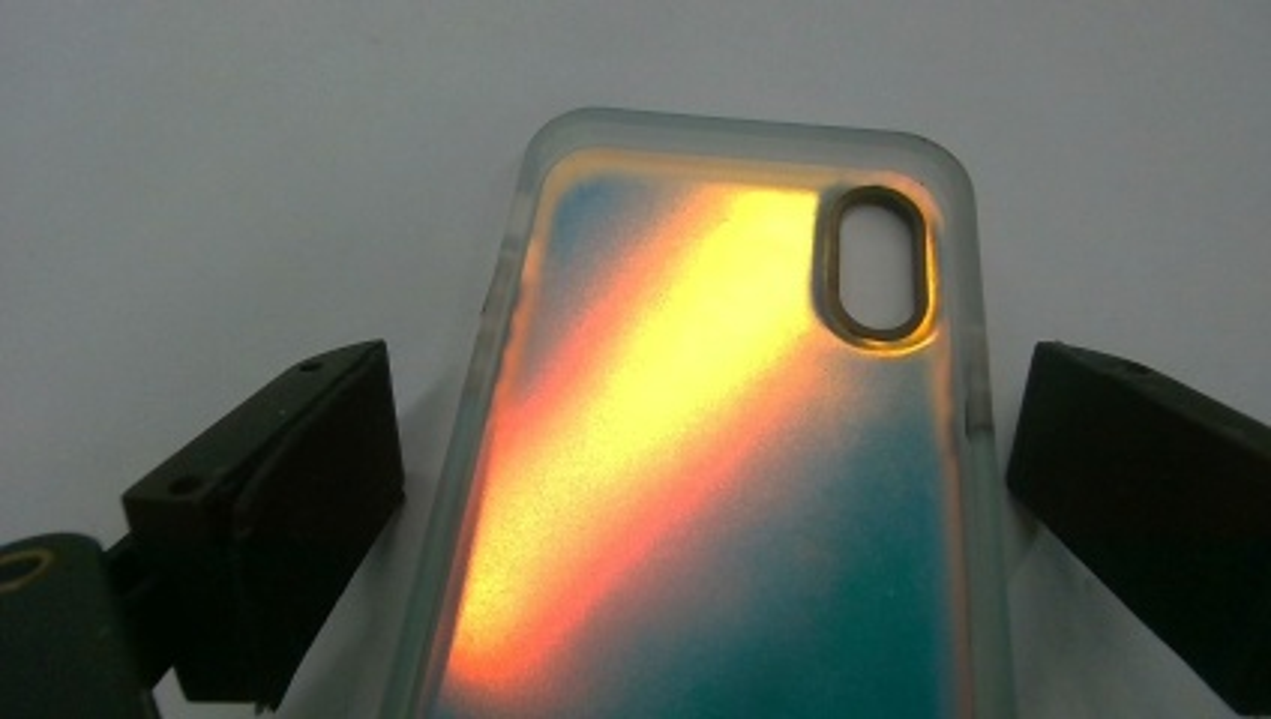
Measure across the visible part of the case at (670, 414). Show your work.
True size ≈ 8.2 cm
Edges: (458, 413), (986, 416)
Size in pixels = √((986 − 458)² + (416 − 413)²) = 528 px
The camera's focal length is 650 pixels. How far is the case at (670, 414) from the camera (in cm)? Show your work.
Depth = focal length × true size / size in pixels = 650 × 8.2 / 528 = 10.1 cm
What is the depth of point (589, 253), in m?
0.113
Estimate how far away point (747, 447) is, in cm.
9.9
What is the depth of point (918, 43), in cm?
13.4
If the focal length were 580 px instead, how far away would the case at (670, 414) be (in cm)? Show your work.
Depth = focal length × true size / size in pixels = 580 × 8.2 / 528 = 9.0 cm
